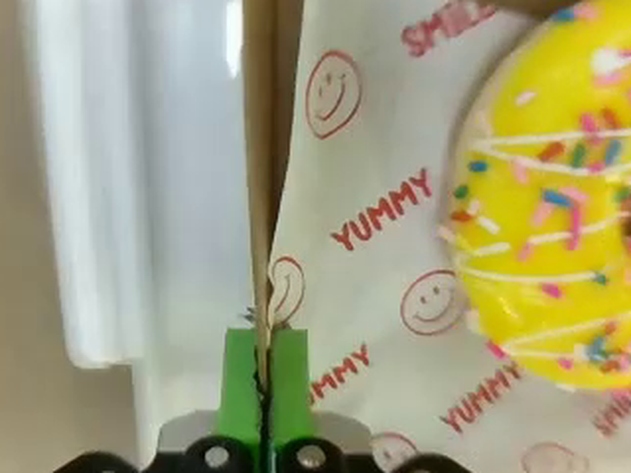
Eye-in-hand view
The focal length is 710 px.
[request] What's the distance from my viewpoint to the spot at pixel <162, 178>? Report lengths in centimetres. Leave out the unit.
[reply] 16.4
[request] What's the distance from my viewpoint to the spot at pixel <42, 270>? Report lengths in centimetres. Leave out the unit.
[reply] 18.4
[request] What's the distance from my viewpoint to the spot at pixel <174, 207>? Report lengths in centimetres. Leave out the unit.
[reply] 16.7
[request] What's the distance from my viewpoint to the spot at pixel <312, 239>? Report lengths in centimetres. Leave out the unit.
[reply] 16.0
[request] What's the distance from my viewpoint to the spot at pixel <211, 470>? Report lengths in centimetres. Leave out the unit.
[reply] 10.3
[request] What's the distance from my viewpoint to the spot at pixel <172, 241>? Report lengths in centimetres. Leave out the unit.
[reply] 17.0
